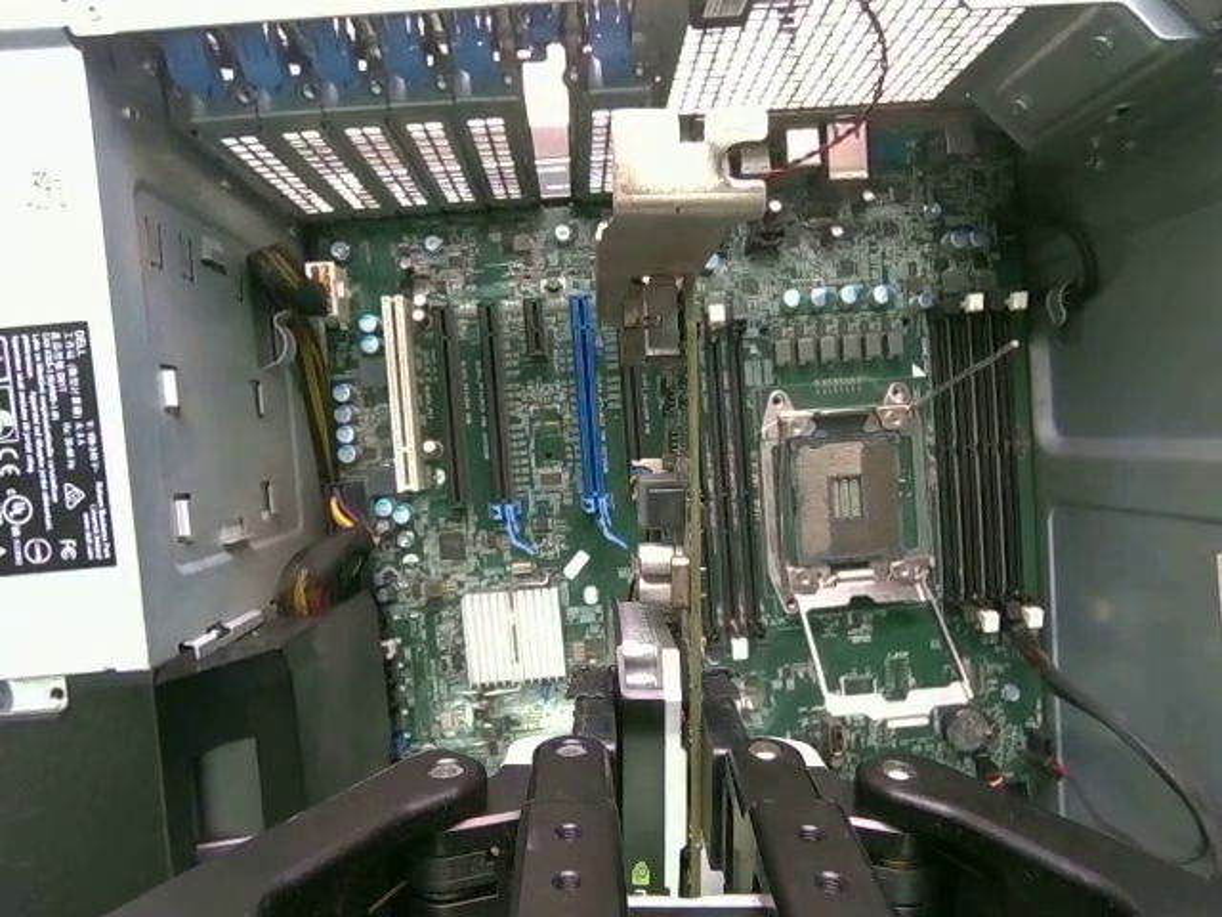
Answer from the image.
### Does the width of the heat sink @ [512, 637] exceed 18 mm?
Yes.

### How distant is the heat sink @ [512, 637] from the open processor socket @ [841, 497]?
My estimate is 163 mm.

